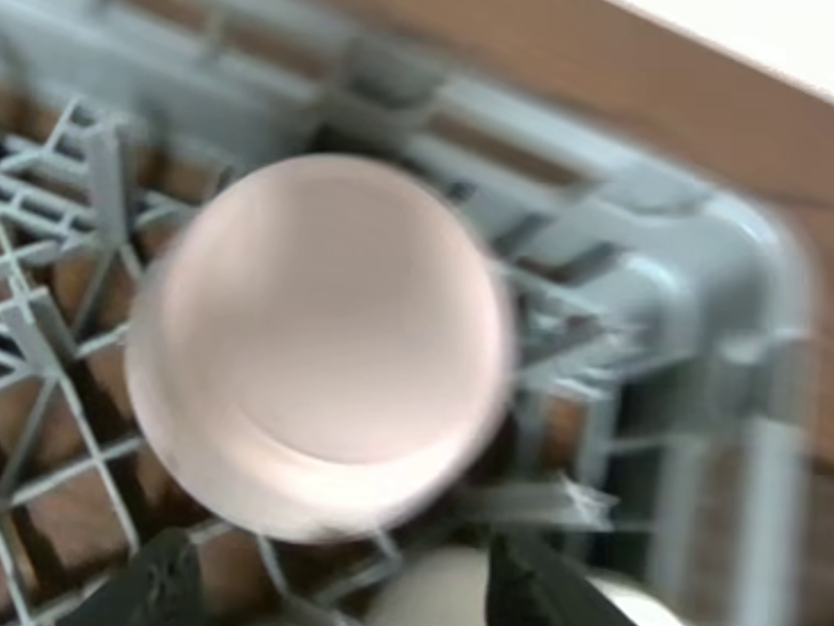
The cup at (321,343) measures 11 centimeters across.
